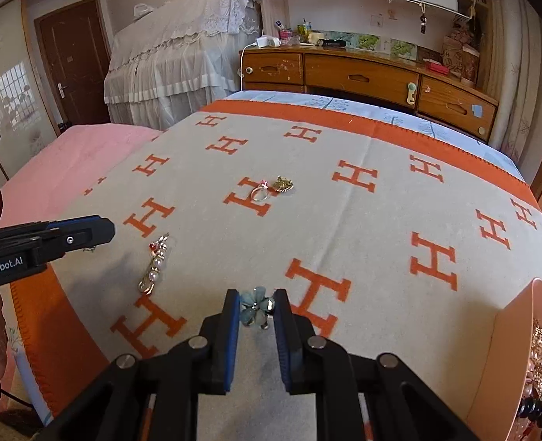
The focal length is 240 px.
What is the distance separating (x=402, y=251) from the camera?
0.166 m

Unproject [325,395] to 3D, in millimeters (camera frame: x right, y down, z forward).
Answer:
(16, 48, 52)

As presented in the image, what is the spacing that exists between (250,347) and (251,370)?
0.58 inches

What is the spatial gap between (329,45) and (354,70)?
45.2 centimetres

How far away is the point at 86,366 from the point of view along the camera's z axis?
0.109 m

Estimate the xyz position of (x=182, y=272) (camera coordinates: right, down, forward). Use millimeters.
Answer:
(-67, 39, 168)

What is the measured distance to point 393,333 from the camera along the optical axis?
123mm

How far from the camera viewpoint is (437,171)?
0.803 ft

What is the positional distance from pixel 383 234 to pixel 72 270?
29.2cm

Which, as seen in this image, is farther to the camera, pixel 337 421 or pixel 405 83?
pixel 405 83

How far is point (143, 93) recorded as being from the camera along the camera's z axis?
130.7 centimetres

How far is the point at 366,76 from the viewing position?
0.772m

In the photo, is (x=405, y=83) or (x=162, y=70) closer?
(x=405, y=83)

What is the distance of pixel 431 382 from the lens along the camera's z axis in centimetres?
9.4

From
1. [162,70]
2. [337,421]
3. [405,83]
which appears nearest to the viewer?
[337,421]

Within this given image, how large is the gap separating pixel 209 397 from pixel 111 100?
236.8 centimetres

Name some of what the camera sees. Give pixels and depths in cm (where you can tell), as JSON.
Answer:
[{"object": "ring", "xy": [260, 193]}, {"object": "blue flower brooch", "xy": [256, 307], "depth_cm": 11.7}, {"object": "pink box", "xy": [509, 356]}]

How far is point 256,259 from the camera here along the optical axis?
0.172 metres
